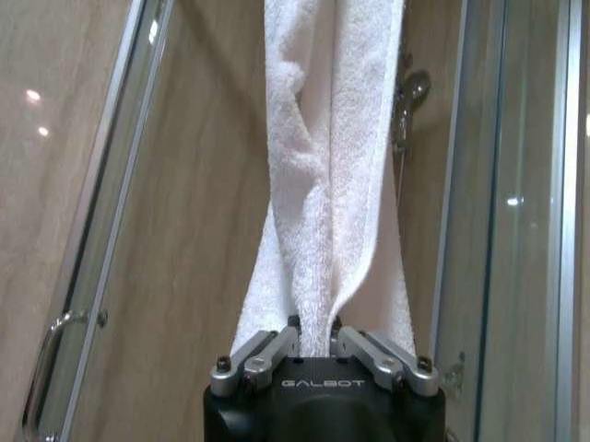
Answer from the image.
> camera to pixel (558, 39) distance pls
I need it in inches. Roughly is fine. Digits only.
30
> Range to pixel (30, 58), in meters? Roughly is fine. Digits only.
0.77
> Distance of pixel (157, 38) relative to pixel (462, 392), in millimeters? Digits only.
632
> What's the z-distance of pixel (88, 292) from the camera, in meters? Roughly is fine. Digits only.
0.49
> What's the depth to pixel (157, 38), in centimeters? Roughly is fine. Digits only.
54
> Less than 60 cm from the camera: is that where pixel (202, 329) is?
no
